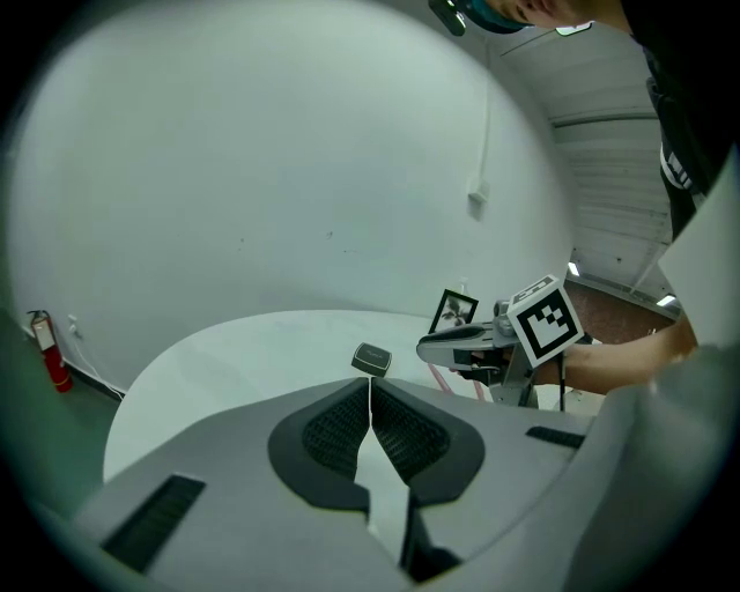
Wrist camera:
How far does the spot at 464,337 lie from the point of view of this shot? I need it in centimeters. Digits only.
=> 23.5
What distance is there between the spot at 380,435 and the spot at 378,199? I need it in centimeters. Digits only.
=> 57.0
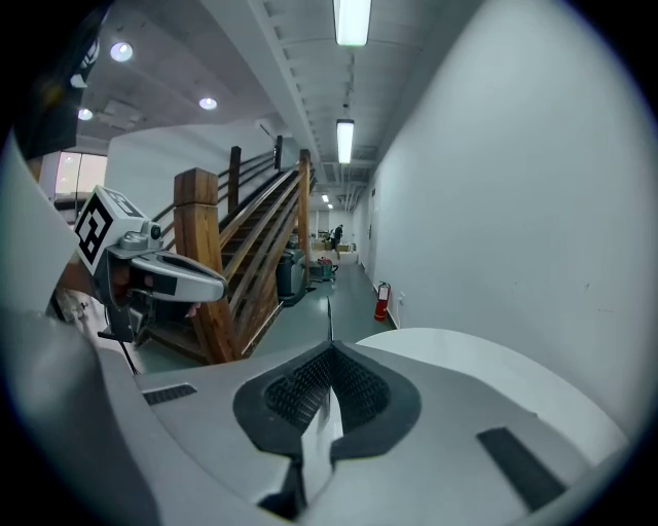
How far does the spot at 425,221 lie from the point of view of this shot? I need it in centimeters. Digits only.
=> 103.2
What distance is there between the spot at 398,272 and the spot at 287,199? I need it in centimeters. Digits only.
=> 170.6
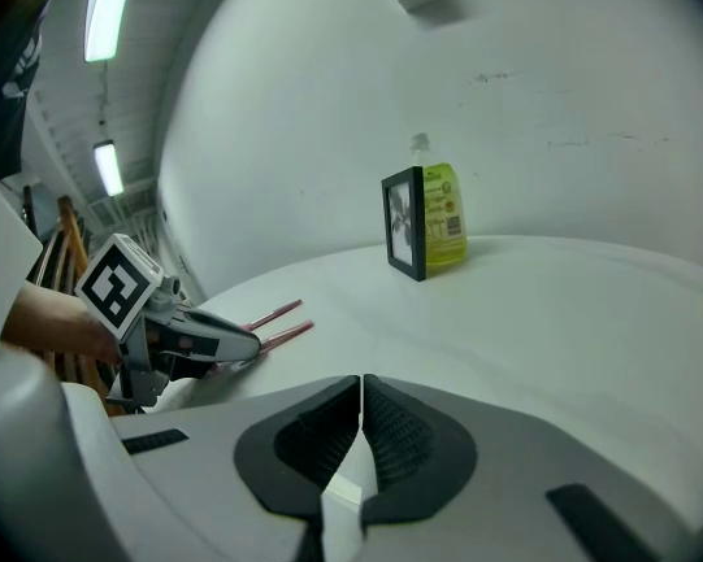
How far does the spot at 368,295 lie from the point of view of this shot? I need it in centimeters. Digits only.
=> 28.7
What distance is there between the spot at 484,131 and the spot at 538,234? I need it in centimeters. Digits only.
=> 23.5
